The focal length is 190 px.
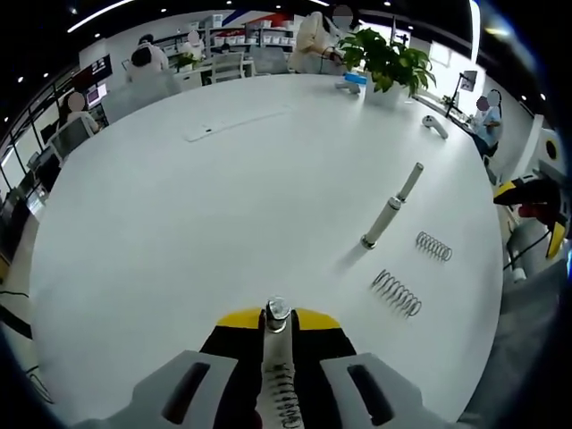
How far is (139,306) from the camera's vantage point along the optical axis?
0.12 metres

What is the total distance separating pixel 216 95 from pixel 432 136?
76.3 cm

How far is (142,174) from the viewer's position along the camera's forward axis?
0.23 m

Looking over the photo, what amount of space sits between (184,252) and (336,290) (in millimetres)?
139

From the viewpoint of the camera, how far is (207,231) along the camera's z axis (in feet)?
0.57

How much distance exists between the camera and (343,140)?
0.31 meters

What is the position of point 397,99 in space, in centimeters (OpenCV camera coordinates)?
(45.0, -47.7, 51.0)

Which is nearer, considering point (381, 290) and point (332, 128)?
point (381, 290)

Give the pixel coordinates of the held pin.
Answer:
(276, 315)

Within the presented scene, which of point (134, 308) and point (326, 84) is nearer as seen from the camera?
point (134, 308)

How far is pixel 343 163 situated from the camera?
10.16 inches

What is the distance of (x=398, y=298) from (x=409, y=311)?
1.9 cm

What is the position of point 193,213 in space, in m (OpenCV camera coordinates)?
(-0.094, -0.010, 0.188)

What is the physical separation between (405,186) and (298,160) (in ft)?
0.49

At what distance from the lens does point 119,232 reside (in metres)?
0.17

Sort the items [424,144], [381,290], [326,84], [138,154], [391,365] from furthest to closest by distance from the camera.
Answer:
[326,84]
[424,144]
[138,154]
[381,290]
[391,365]

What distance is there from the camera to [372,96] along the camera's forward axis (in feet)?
1.74

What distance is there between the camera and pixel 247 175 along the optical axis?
0.23m
